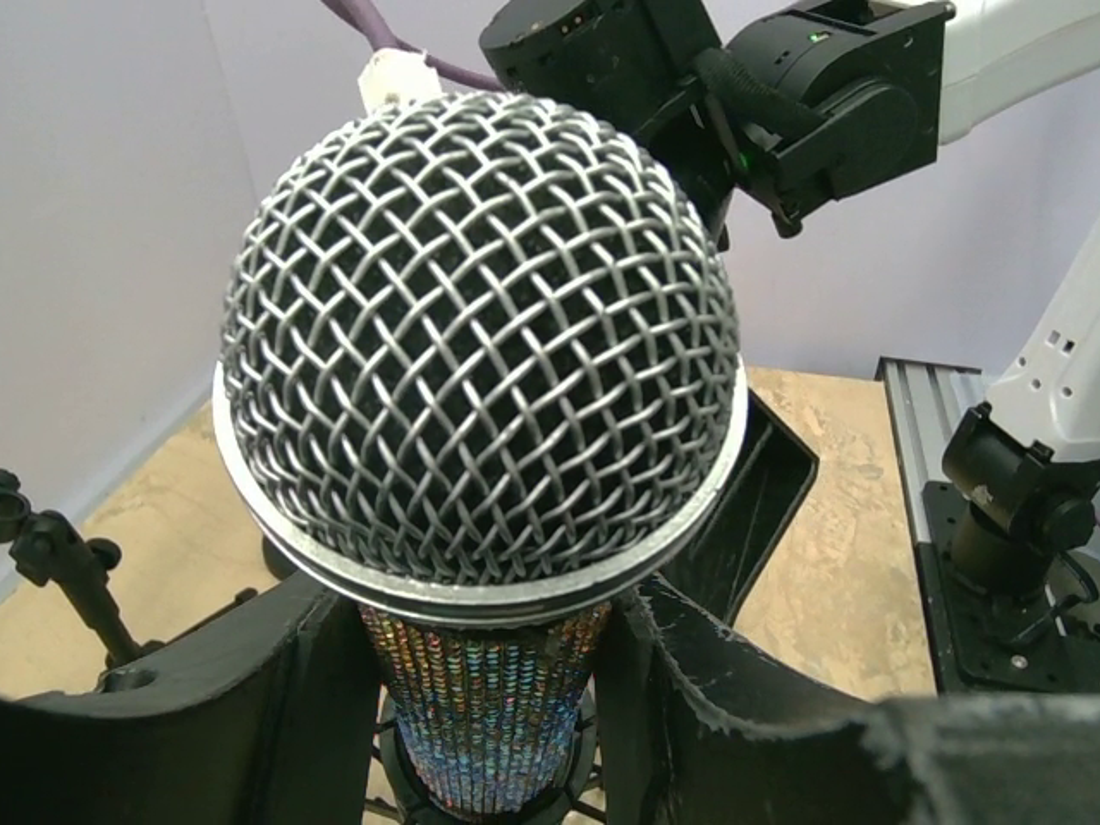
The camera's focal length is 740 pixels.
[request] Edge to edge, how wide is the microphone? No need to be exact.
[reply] 54 millimeters, roughly.
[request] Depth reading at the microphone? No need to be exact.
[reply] The depth is 66 millimeters.
